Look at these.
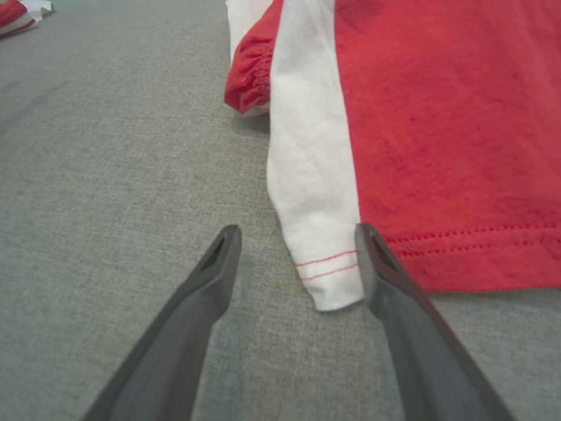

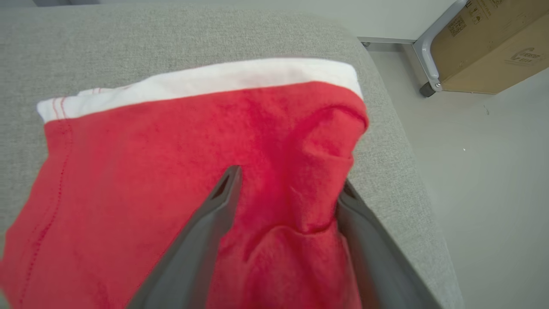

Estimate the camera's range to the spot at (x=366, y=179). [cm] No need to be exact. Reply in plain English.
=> In this image, the depth of the spot at (x=366, y=179) is roughly 16 cm.
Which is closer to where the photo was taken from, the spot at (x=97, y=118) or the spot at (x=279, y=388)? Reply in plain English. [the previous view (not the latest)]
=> Between the spot at (x=97, y=118) and the spot at (x=279, y=388), the lens is nearest to the spot at (x=279, y=388).
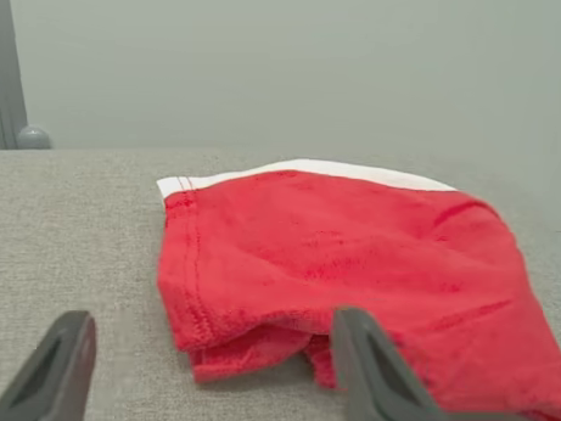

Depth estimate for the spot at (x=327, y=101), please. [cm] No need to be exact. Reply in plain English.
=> From the viewpoint of this photo, the spot at (x=327, y=101) is 65 cm away.
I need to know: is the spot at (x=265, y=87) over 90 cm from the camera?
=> no
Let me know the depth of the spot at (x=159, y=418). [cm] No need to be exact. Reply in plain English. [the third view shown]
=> Seen from the camera, the spot at (x=159, y=418) lies at a depth of 21 cm.
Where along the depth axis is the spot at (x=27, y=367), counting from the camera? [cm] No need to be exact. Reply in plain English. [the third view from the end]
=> The camera sees the spot at (x=27, y=367) at a depth of 10 cm.
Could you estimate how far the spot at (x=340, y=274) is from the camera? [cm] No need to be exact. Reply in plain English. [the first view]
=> In camera coordinates, the spot at (x=340, y=274) has a depth of 9 cm.
